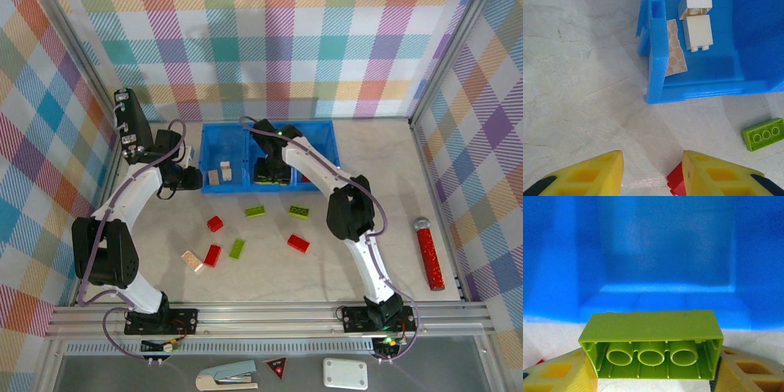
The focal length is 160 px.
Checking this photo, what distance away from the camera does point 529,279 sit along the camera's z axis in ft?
0.352

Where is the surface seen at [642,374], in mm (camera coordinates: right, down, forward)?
(-5, 44, 87)

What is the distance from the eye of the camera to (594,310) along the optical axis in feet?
0.413

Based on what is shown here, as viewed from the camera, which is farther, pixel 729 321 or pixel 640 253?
pixel 640 253

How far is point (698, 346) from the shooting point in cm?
9.0

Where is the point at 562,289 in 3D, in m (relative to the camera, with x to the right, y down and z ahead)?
(-0.069, -0.004, 0.123)

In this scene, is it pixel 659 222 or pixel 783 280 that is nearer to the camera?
pixel 783 280

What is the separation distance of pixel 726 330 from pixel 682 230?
114mm

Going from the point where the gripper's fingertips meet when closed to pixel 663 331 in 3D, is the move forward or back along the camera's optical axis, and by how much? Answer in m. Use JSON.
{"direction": "back", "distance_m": 0.020}

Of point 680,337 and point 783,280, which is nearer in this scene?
point 680,337

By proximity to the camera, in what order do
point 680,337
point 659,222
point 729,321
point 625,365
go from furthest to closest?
point 659,222, point 729,321, point 625,365, point 680,337

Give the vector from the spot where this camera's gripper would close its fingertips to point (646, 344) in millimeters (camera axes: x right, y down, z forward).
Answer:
(-4, -11, -15)

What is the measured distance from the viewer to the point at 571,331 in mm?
203

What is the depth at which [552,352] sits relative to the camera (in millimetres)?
218

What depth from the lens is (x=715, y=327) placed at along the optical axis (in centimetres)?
7.2

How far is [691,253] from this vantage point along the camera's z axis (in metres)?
0.152

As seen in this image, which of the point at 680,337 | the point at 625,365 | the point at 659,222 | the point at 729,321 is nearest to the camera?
the point at 680,337

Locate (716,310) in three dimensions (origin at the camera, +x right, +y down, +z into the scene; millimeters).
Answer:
(47, 11, 114)

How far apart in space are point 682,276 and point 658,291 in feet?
0.094

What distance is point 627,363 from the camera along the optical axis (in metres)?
0.083

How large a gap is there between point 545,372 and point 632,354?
0.126 ft

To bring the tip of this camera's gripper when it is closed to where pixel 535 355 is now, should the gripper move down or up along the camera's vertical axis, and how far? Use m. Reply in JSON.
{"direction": "down", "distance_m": 0.050}

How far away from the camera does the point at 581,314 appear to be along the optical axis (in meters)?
0.128

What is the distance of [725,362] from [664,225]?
0.123m

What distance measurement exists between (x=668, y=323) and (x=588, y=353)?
0.041 metres

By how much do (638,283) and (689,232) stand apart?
6.9 cm

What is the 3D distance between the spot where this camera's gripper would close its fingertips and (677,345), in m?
0.023
